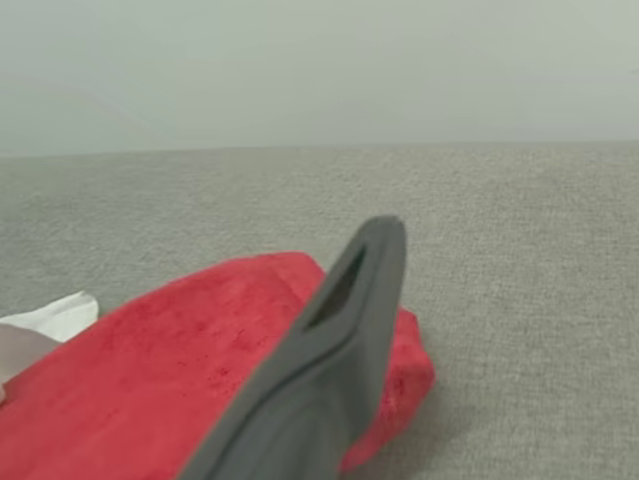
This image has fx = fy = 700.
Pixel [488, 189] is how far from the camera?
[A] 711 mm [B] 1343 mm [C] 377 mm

C

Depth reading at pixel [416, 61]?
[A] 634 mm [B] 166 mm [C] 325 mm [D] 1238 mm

A

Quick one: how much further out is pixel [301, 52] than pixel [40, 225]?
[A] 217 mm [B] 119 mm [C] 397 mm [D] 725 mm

A

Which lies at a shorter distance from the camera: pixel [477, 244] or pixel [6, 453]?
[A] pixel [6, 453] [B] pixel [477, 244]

A

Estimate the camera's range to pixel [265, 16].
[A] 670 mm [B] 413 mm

A

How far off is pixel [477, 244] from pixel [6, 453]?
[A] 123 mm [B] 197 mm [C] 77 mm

B

